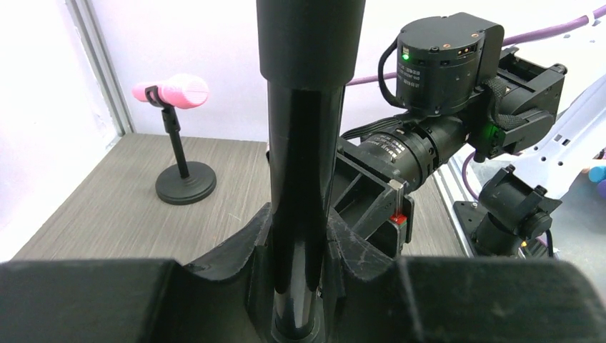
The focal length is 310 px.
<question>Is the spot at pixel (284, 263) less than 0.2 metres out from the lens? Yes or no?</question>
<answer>yes</answer>
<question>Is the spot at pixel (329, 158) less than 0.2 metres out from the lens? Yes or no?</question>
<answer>yes</answer>
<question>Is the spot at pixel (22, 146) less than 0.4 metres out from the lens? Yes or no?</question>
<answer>no</answer>
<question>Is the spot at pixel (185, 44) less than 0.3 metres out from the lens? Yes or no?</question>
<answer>no</answer>
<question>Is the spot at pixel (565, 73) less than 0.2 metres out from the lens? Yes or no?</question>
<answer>no</answer>
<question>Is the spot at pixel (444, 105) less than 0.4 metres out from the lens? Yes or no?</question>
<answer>yes</answer>
